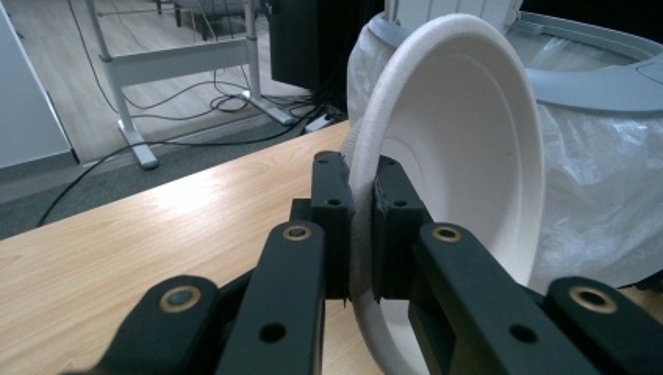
Please tell me whether the surface at column 172, row 105 or the surface at column 50, row 161 is farther from the camera.

The surface at column 172, row 105

Tell me if the surface at column 630, row 260 is beyond 0.32 m from the camera. Answer yes or no.

No

If you stretched a string from the surface at column 394, row 211 straight to the surface at column 85, row 102, how long would it be?

Roughly 2.50 m

